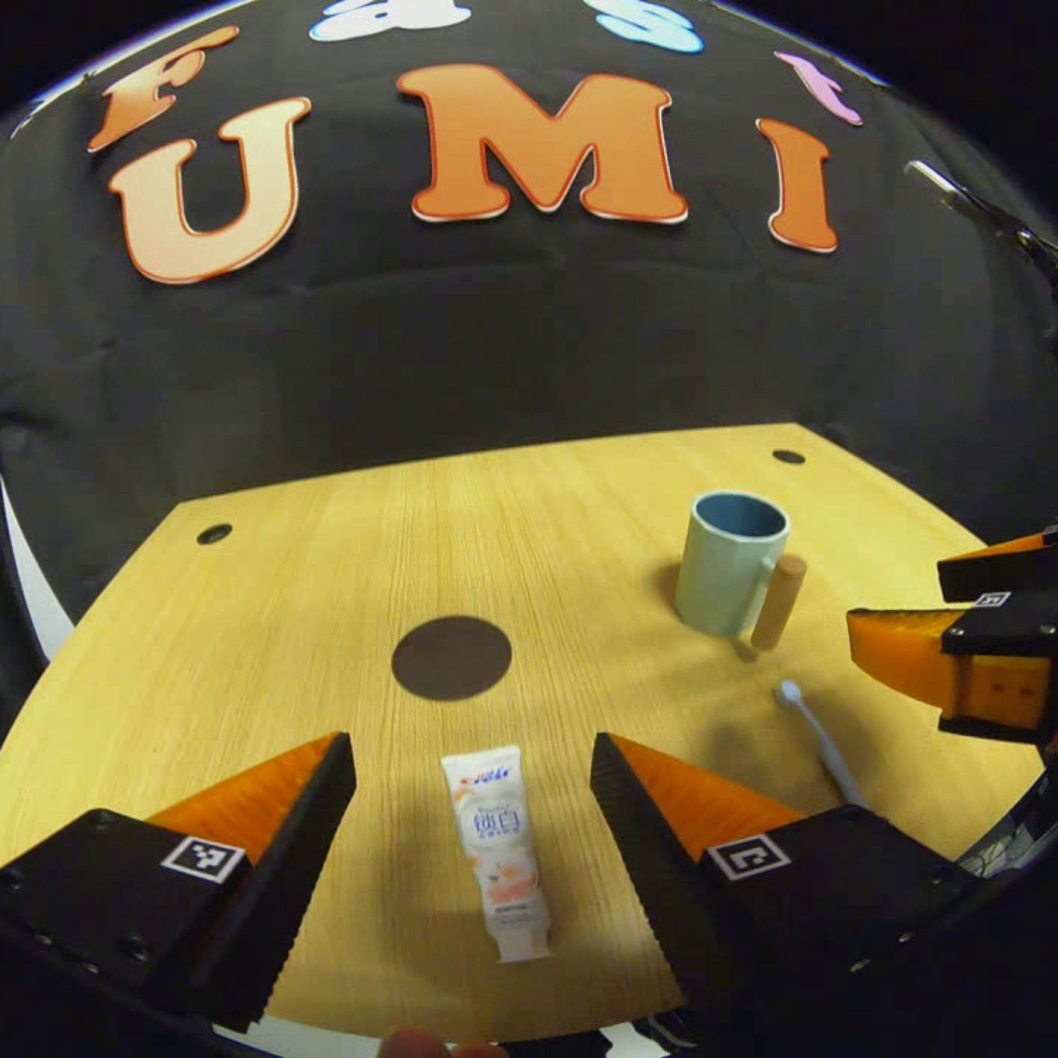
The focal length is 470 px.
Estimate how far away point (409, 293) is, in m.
0.552
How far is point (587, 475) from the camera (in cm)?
59.3
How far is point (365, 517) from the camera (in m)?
0.564
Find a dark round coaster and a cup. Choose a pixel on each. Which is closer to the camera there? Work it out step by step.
Dark round coaster: at (454, 651), depth ≈ 34.2 cm
Cup: at (736, 589), depth ≈ 28.4 cm
Compare the depths: 28.4 < 34.2
Closer to the camera: cup
